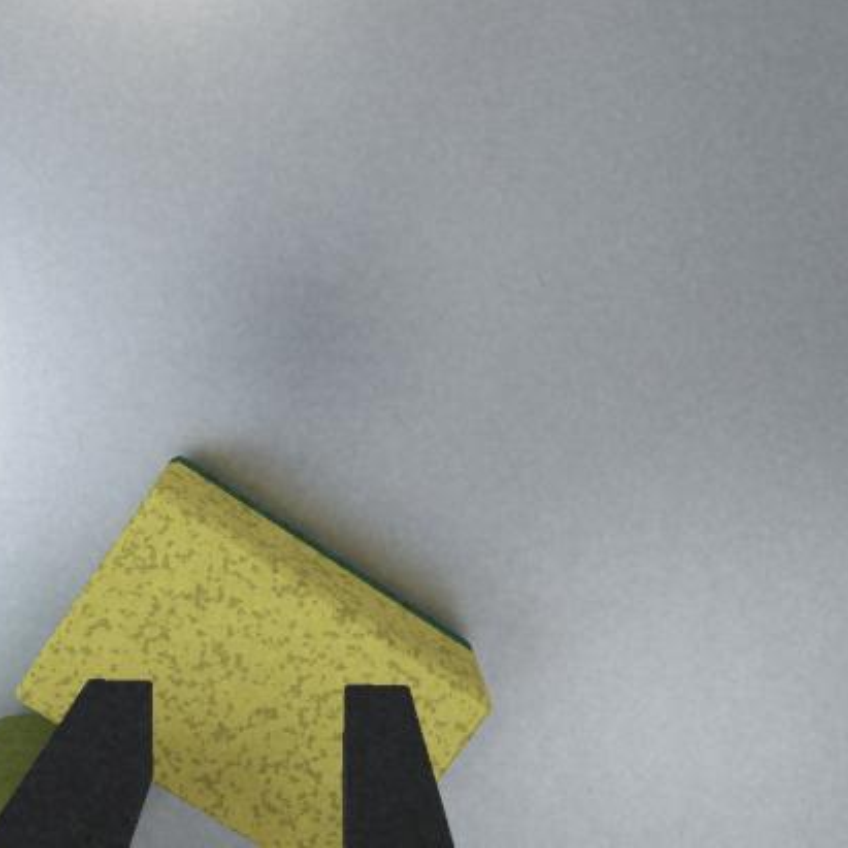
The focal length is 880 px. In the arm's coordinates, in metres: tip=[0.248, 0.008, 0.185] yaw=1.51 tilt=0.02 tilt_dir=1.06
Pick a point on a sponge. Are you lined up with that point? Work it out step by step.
Sponge: pixel (250, 659)
Where the gripper would land: (287, 457)
Offset right in the image ≈ -0.008 m
Offset up in the image ≈ -0.046 m
Image right, in the arm's axes = (cos(yaw), sin(yaw)) = (cos(1.51), sin(1.51)) = (0.061, 0.998)
Image up, in the arm's axes = (-sin(yaw), cos(yaw)) = (-0.998, 0.061)
Move = offset right * image right + offset up * image up = -0.008 * (0.061, 0.998) + (-0.046) * (-0.998, 0.061) = (0.045, -0.011) m
Goal = tip + move = (0.248, 0.008) + (0.045, -0.011) = (0.293, -0.003) m
Length of the move = sqrt(0.045^2 + (-0.011)^2) = 0.046 m
Lined up (within 0.02 m)? 0.046 >= 0.02, so no
